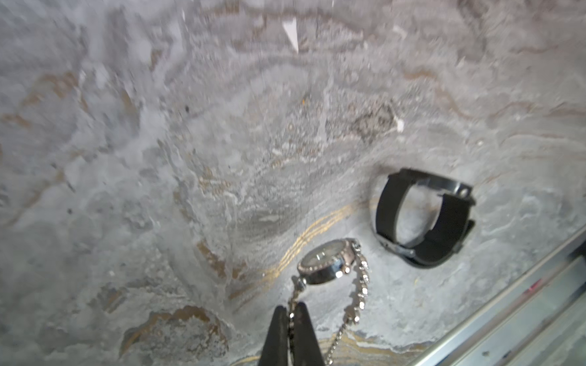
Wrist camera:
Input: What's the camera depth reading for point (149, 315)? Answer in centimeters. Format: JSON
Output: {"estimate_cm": 11.3}
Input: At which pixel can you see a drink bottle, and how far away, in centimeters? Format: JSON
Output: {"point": null, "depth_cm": null}
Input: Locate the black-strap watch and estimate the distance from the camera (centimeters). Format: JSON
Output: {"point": [425, 220], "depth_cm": 15.7}
